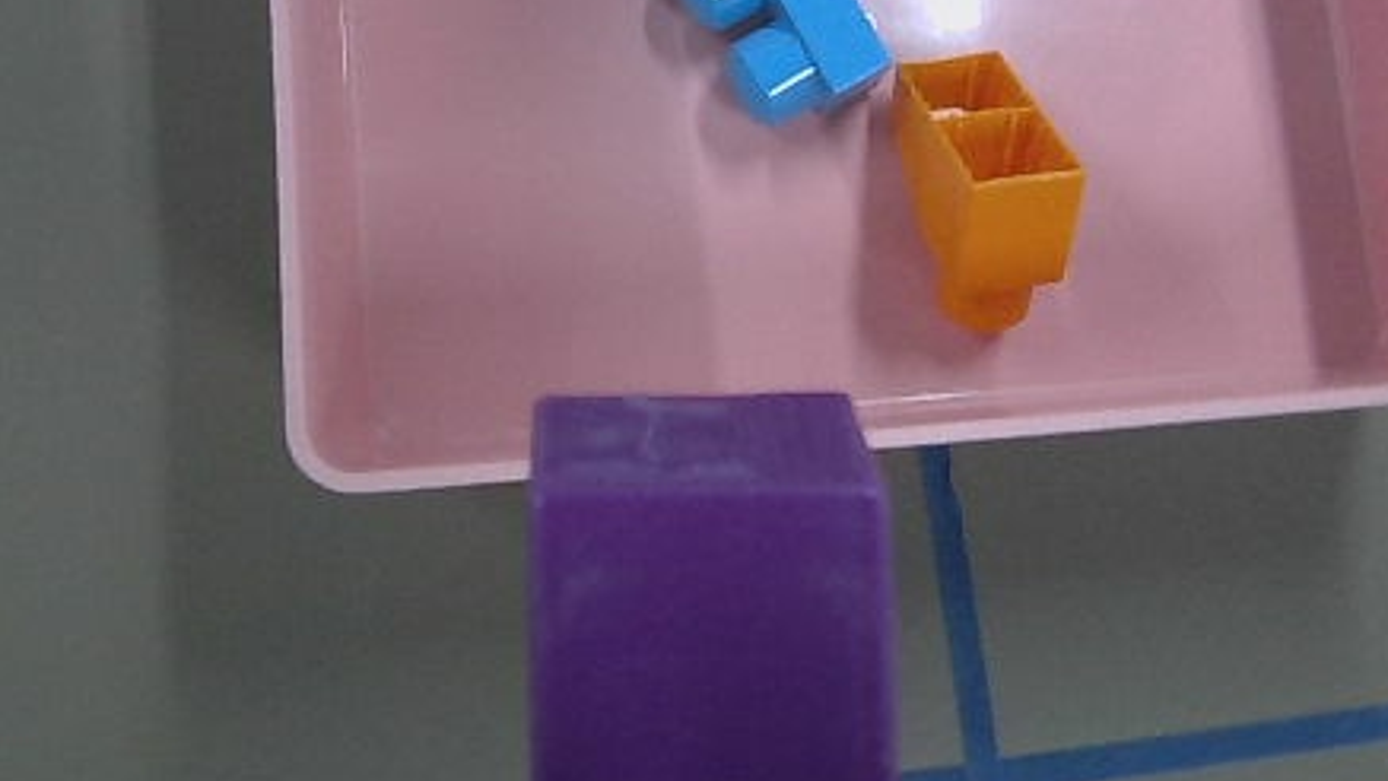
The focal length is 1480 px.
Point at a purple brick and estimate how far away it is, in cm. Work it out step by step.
Pixel: (719, 674)
Endpoints: (532, 692), (894, 692)
Span in the image = 894 - 532 = 362 px
Physical span ~ 3.2 cm
Depth = focal length * physical span / span in the image = 1480 * 3.2 / 362 = 13.1 cm
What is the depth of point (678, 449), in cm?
13.6
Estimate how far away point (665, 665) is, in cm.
13.0
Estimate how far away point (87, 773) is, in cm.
39.5
